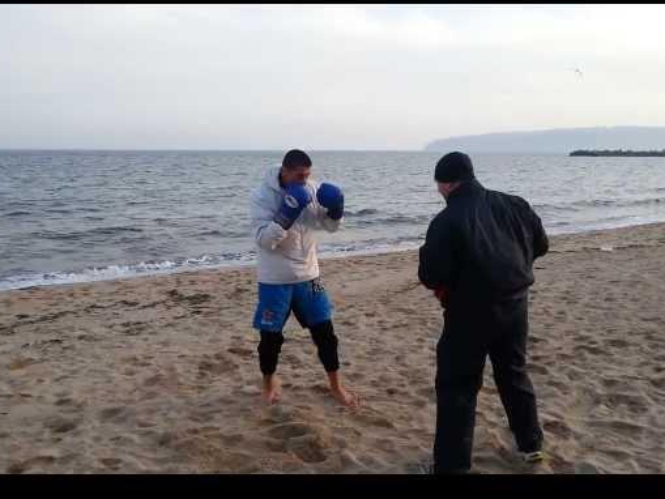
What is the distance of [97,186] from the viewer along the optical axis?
3665 centimetres

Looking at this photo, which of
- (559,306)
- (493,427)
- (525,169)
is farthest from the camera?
(525,169)

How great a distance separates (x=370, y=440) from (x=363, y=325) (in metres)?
3.12

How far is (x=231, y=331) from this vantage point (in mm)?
6662

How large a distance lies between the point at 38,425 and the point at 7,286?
7517mm

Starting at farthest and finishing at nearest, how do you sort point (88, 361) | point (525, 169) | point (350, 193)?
point (525, 169)
point (350, 193)
point (88, 361)

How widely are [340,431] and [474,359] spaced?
4.30ft

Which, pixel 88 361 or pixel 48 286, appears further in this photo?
pixel 48 286

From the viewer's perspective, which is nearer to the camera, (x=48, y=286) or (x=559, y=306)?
(x=559, y=306)

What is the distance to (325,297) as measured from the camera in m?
4.01

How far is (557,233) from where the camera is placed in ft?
56.4

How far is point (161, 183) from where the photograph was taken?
40.6 metres

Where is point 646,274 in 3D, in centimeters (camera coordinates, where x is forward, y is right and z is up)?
(896, 503, -41)

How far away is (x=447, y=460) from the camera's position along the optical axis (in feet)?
9.80

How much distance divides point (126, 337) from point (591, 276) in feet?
23.5

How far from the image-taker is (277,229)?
11.7 ft

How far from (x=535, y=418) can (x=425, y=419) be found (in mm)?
967

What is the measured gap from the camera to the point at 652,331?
5903 mm

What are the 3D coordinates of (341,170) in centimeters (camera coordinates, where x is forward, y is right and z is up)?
(6910, 114, 992)

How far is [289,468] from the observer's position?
3344mm

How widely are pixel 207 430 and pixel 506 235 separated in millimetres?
2400

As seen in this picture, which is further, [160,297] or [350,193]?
[350,193]

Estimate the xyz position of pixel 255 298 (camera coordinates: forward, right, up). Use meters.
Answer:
(8.78, -1.23, -0.78)
